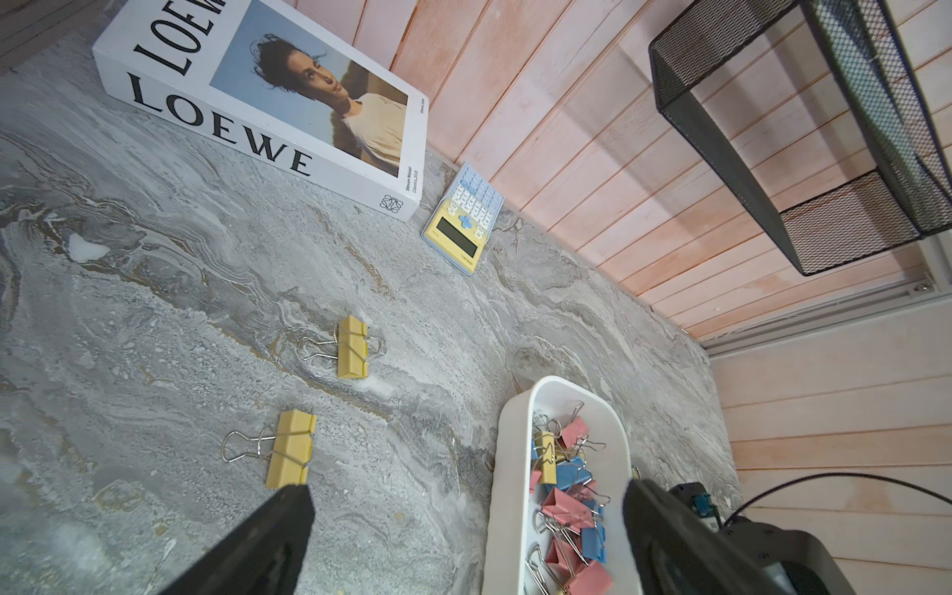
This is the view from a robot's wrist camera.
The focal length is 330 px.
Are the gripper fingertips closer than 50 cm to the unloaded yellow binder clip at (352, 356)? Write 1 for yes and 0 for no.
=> 1
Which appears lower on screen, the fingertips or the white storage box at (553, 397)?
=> the fingertips
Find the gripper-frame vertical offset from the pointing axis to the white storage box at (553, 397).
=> down by 18.0 cm
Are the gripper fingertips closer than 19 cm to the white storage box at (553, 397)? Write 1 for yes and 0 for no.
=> 0
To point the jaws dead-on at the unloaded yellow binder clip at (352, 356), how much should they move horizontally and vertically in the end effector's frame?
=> left by 10.0 cm; down by 8.0 cm
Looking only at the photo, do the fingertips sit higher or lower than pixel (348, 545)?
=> higher
